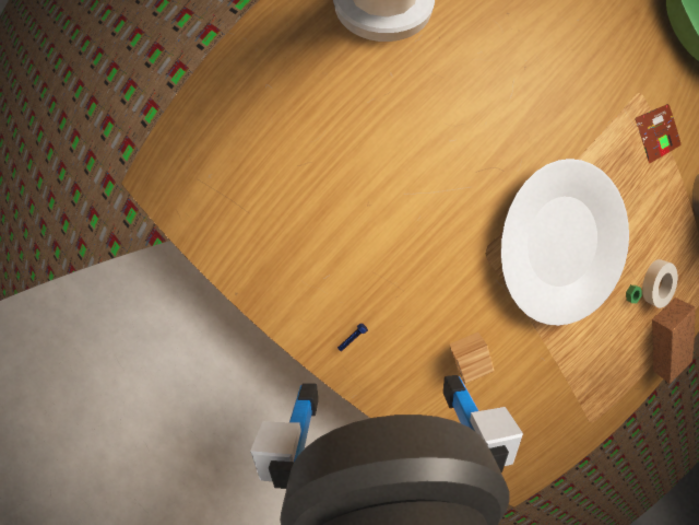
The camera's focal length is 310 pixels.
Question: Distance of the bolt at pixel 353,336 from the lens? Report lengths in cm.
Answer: about 28.3 centimetres

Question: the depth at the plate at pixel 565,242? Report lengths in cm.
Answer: about 24.9 centimetres

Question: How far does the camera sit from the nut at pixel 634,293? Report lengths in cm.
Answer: about 25.6 centimetres

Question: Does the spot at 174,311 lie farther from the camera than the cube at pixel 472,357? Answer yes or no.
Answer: yes

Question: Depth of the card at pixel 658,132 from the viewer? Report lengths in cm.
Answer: about 20.9 centimetres

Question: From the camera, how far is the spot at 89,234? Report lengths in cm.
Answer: about 124.7 centimetres

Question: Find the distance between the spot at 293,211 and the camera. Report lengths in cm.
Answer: about 26.8 centimetres

